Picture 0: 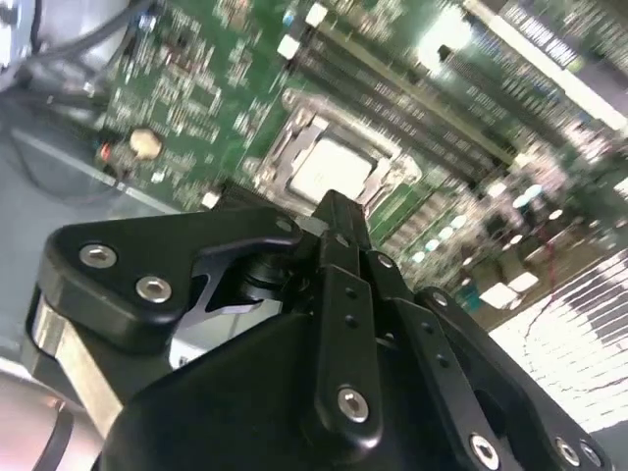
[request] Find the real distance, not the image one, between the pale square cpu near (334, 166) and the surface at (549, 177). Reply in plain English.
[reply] The distance from the pale square cpu near (334, 166) to the surface at (549, 177) is 14.0 centimeters.
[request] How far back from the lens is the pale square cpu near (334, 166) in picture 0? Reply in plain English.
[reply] From the lens, the pale square cpu near (334, 166) in picture 0 is about 25.3 centimeters away.
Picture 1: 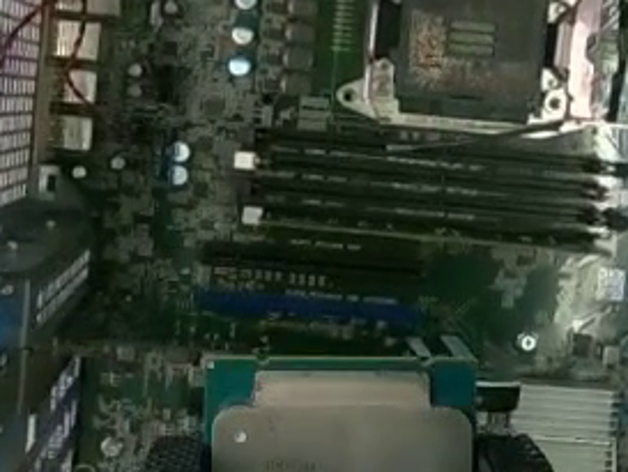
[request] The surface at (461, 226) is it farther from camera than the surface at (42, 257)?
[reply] Yes
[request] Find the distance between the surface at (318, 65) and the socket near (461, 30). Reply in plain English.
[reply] The surface at (318, 65) and the socket near (461, 30) are 5.9 centimeters apart.
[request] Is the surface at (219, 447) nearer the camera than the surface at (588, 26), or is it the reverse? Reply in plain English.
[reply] Comparing the surface at (219, 447) with the surface at (588, 26), the nearer to the camera is the surface at (219, 447).
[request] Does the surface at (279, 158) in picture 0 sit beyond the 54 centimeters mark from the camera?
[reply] No
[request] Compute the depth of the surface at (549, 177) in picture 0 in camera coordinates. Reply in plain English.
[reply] From the lens, the surface at (549, 177) in picture 0 is about 24.9 centimeters away.
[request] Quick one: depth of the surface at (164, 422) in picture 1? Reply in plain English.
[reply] Relative to the camera, the surface at (164, 422) in picture 1 sits at a depth of 38.2 centimeters.
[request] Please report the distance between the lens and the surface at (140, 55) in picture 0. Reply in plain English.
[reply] The surface at (140, 55) in picture 0 lies at roughly 22.8 centimeters from the camera.
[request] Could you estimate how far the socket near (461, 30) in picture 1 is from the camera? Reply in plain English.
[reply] The picture puts the socket near (461, 30) in picture 1 at a depth of 36.2 centimeters.
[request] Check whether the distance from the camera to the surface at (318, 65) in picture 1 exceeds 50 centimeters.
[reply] No
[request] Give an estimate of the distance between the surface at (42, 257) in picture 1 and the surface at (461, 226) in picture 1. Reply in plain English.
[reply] The real-world distance between the surface at (42, 257) in picture 1 and the surface at (461, 226) in picture 1 is approximately 17.1 centimeters.
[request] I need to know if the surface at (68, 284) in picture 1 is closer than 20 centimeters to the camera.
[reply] No
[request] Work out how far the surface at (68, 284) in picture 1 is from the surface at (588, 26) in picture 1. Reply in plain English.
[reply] The segment joining the surface at (68, 284) in picture 1 and the surface at (588, 26) in picture 1 has a length of 22.4 centimeters.
